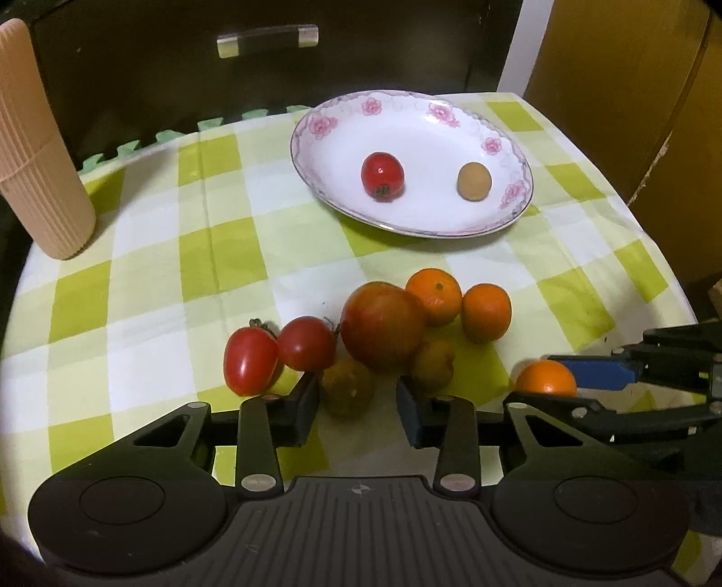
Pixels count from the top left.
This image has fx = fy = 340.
1. Does sliding the brown fruit @ <382, 319> across to the plate @ <432, 135> bring it closer to the camera or take it farther from the camera?
farther
2. in the photo, does the brown fruit @ <382, 319> have to go down or up to get to the red tomato @ <382, 172>?
up
3. On screen, is the brown fruit @ <382, 319> positioned down or up compared with the plate @ <432, 135>?
down
